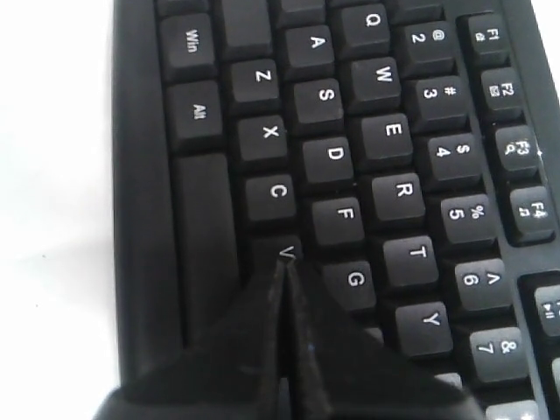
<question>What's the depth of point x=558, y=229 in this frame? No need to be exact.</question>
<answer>about 5 in</answer>
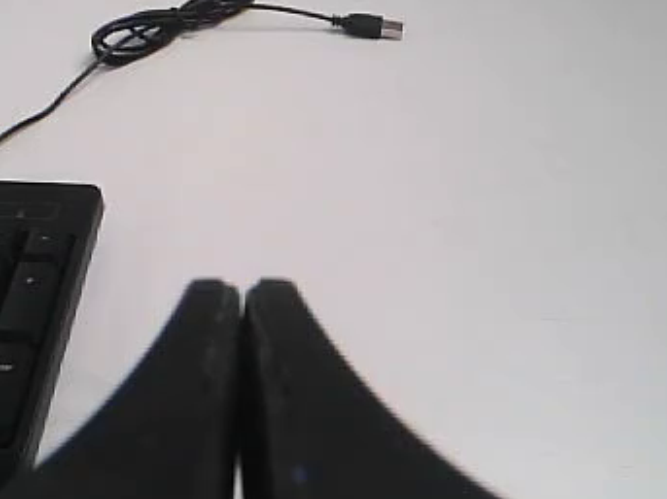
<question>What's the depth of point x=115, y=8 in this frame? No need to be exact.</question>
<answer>about 22 in</answer>
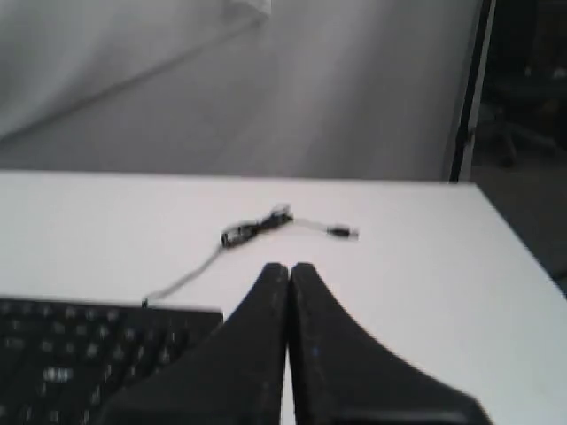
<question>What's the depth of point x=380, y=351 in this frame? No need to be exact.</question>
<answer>about 3 in</answer>
